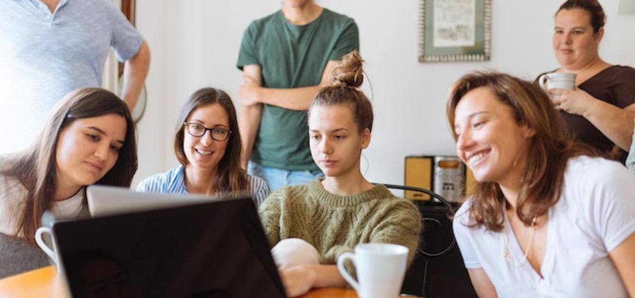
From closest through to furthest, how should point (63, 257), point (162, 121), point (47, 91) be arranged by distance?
1. point (63, 257)
2. point (47, 91)
3. point (162, 121)

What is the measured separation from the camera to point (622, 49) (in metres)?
2.88

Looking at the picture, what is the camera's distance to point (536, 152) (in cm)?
127

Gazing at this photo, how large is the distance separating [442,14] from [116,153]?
2.06 metres

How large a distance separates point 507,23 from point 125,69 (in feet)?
6.47

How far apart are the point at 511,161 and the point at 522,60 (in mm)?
1980

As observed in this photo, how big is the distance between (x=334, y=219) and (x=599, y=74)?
1.22 meters

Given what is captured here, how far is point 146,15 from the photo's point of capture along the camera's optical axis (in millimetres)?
3451

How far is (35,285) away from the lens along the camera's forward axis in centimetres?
117

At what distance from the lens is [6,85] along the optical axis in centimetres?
211

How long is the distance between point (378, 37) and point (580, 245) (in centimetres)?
228

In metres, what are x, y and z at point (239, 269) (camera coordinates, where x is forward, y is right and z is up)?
(0.84, -0.12, -0.18)

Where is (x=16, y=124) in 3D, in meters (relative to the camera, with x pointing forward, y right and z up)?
(2.11, -1.10, 0.09)

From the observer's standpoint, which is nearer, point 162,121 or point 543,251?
point 543,251

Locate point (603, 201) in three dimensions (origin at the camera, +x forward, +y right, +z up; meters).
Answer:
(1.14, 0.56, -0.10)

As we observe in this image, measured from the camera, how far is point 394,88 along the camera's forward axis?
326 cm

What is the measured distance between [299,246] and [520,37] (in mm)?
2305

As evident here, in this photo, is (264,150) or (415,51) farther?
(415,51)

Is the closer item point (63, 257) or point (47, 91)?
point (63, 257)

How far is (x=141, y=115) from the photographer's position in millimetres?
3412

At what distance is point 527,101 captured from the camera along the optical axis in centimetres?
127

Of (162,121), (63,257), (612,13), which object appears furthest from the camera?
(162,121)

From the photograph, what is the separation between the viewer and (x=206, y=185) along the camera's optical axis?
6.57 feet
